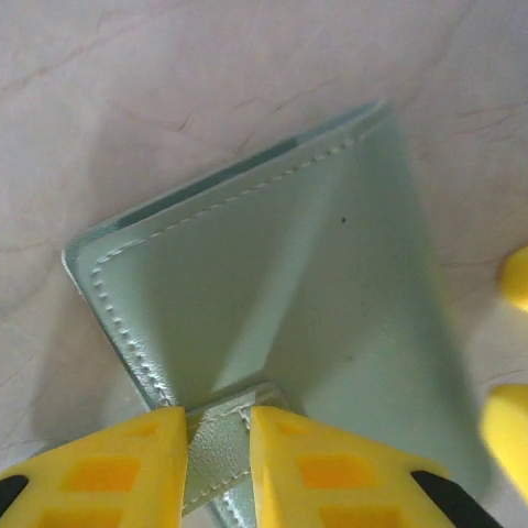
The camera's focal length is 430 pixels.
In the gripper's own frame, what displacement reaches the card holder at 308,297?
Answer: 0.8 inches to the right; 0.9 inches up; 0.7 inches forward.
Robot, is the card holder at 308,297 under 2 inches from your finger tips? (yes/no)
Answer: Yes.
